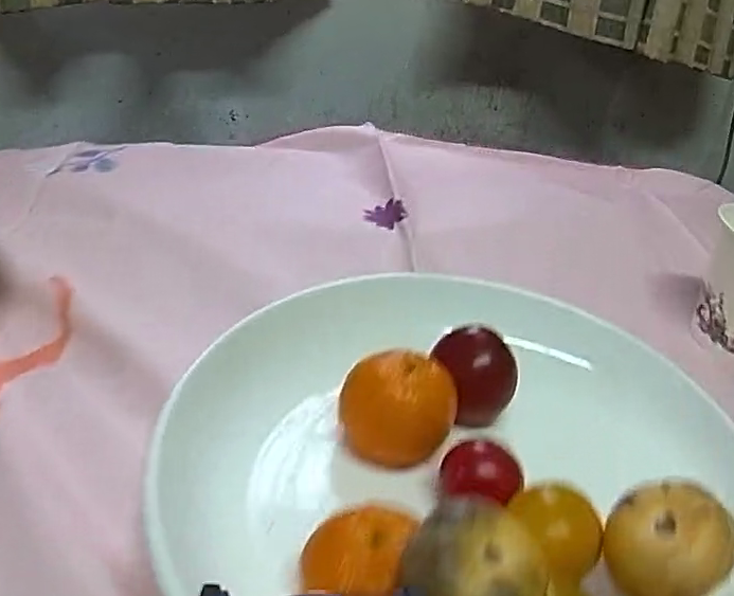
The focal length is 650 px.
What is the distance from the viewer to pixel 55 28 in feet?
2.604

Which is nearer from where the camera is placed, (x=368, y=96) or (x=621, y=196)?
(x=621, y=196)

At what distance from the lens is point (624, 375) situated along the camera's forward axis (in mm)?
304

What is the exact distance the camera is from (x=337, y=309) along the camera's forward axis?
30.4 cm

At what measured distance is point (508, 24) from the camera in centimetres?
91.7

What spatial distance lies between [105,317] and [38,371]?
4.4cm

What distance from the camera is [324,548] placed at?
181mm

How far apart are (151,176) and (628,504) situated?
37.6 cm

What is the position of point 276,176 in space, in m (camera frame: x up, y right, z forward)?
(0.090, -0.063, 0.465)

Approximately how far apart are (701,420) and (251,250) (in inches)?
10.06

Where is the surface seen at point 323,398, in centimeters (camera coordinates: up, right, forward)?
(-4.3, -1.9, 27.6)

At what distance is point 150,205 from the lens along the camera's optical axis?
15.74 inches

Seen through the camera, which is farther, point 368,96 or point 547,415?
point 368,96

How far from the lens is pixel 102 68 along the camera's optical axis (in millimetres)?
844

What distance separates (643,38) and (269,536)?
0.828 meters

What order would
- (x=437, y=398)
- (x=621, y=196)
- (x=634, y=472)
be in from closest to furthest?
(x=437, y=398) < (x=634, y=472) < (x=621, y=196)

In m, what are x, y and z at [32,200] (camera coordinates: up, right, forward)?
(0.075, -0.221, 0.397)

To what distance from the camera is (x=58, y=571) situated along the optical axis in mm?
190

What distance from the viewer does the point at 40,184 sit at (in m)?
0.416

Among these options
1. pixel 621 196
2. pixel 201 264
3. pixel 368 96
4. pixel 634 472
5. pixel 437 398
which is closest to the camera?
pixel 437 398

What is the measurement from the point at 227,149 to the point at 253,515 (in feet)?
1.137

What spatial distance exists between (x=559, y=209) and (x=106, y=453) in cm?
37.0

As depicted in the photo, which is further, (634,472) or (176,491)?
(634,472)
